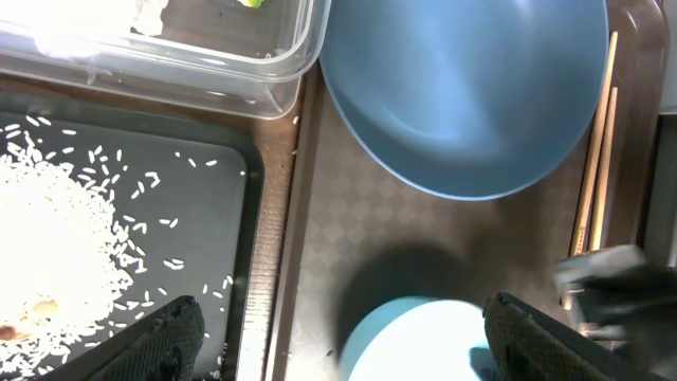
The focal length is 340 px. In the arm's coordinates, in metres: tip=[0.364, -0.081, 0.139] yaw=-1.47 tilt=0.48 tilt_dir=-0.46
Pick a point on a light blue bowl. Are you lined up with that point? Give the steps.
Light blue bowl: at (463, 77)
Where the gripper would land: (282, 228)
Gap right in the image ≈ 0.137 m
Gap up in the image ≈ 0.112 m
Image right, in the arm's axes = (cos(yaw), sin(yaw)) = (cos(-1.47), sin(-1.47)) = (0.101, -0.995)
Image up, in the arm's axes = (-sin(yaw), cos(yaw)) = (0.995, 0.101)
Move = gap right * image right + gap up * image up = 0.137 * (0.101, -0.995) + 0.112 * (0.995, 0.101) = (0.125, -0.125) m
Target = tip + move = (0.364, -0.081) + (0.125, -0.125) = (0.489, -0.206) m
Distance to move = sqrt(0.125^2 + (-0.125)^2) = 0.177 m
Lined up (within 0.02 m)? 0.177 >= 0.02, so no
